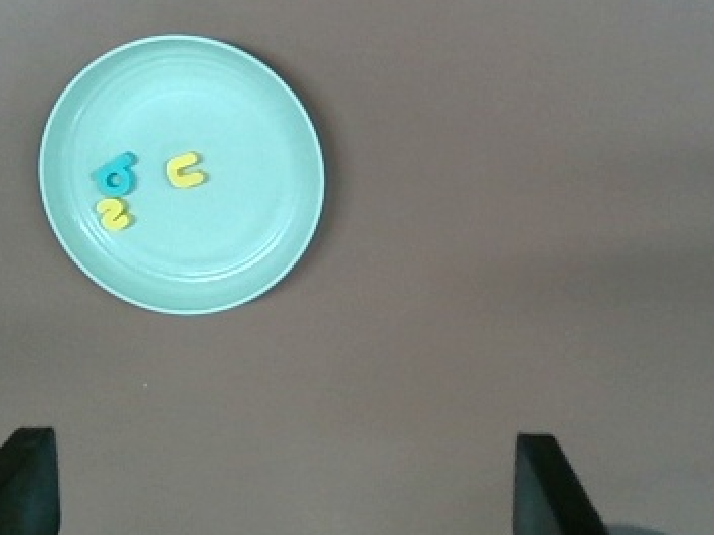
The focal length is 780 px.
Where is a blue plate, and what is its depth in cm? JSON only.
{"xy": [208, 246], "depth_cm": 57.1}
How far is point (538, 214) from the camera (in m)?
0.566
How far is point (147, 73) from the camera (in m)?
0.542
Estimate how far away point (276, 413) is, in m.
0.604
